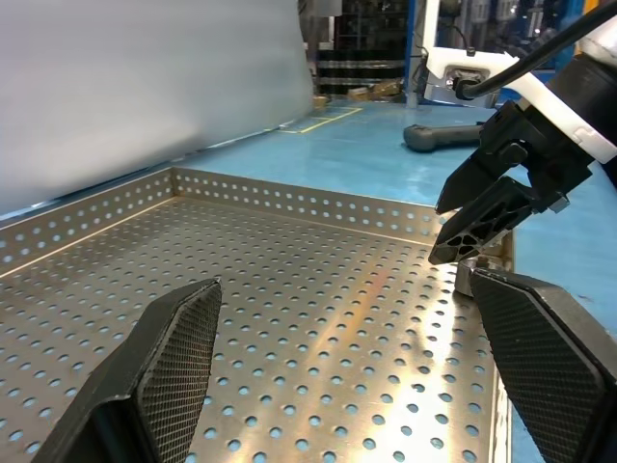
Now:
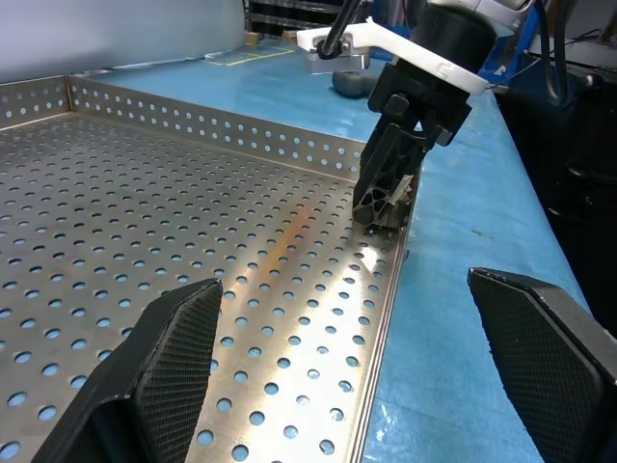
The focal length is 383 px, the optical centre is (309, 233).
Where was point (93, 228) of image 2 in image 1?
hidden
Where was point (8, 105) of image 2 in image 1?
[130, 199]
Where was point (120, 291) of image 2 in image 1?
[237, 377]
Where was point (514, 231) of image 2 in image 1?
out of view
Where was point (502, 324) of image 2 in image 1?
on the gripper
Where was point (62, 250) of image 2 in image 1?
hidden
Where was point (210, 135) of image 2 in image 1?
[297, 210]
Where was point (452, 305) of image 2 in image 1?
hidden
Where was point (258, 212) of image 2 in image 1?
[352, 288]
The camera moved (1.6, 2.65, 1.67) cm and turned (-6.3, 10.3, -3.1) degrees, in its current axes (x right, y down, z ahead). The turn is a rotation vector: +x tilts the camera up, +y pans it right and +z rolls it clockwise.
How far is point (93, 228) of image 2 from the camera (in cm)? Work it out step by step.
Match in image 1: hidden, so can't triangulate
Estimated depth ≈ 25.5 cm
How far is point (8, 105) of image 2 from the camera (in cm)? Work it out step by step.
Match in image 1: (130, 199)
Lens distortion: too large to triangulate
Estimated depth ≈ 35.7 cm
